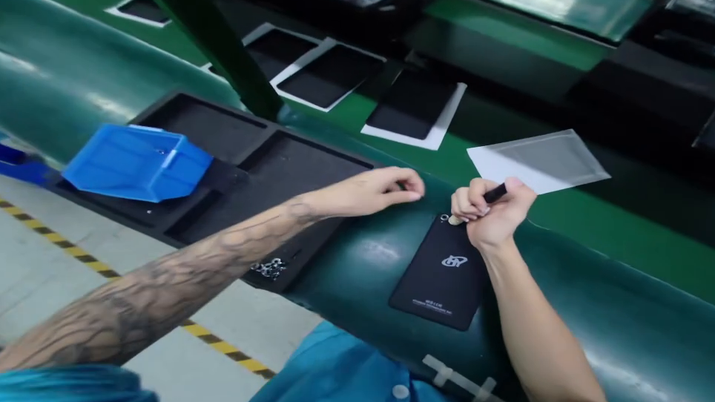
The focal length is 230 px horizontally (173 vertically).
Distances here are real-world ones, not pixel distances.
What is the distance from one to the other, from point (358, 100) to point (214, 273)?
0.472m

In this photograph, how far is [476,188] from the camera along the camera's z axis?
244mm

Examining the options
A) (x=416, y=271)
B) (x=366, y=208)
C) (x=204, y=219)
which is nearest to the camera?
(x=366, y=208)

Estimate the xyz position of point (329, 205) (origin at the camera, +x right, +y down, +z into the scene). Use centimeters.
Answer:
(-2.7, 0.7, 25.5)

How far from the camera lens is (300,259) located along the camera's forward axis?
349 mm

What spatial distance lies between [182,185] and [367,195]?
12.28 inches

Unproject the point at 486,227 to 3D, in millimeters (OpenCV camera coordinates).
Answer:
(147, 39, 240)

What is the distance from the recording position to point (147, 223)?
0.425 meters

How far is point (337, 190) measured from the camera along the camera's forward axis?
26.0cm

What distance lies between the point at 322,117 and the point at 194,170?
0.248 meters

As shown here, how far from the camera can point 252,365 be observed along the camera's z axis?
0.956 m

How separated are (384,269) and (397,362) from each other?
171 mm

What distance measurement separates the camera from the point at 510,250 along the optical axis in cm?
23.1

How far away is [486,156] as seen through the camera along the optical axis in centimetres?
40.5

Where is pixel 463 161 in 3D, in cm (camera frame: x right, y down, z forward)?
(19.3, -9.8, 40.7)

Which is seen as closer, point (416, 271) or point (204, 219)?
point (416, 271)

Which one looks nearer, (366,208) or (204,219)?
(366,208)

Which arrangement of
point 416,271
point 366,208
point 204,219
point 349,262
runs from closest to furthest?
1. point 366,208
2. point 416,271
3. point 349,262
4. point 204,219

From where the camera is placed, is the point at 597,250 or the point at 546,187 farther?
the point at 546,187

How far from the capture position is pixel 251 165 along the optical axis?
0.456 metres

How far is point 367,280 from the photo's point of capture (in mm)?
341

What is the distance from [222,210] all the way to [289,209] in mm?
250

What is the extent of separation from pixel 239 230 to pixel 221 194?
0.237 m
